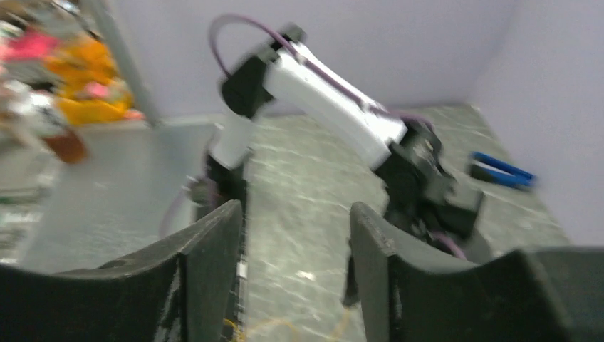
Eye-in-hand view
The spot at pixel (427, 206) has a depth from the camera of 40 cm.
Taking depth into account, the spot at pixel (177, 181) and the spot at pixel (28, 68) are 86 cm apart.
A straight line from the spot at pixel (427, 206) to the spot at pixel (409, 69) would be 62 cm long.
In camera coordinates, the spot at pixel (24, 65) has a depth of 110 cm.
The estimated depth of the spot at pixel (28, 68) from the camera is 111 cm.
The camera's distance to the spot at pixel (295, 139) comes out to 89 cm.
